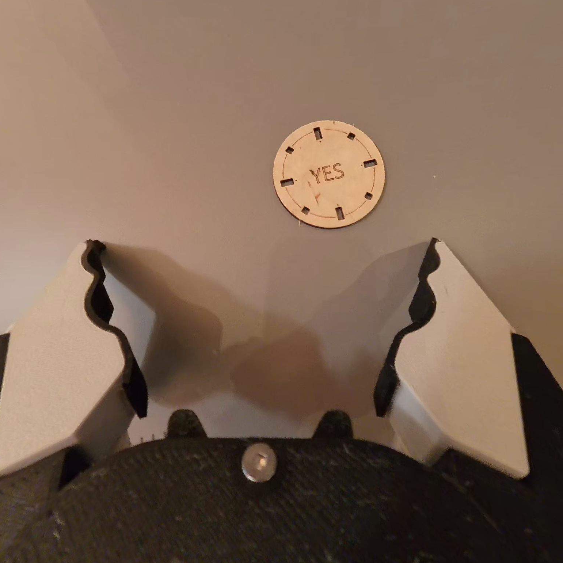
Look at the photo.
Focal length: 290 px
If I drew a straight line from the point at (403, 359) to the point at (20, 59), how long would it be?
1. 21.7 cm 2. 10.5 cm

1

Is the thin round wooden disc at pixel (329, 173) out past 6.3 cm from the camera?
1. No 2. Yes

2

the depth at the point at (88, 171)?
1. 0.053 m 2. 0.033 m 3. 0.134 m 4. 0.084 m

3

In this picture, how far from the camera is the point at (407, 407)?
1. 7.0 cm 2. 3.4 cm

1

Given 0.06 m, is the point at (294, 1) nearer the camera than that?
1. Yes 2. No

2

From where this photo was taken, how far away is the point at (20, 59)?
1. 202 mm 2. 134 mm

2

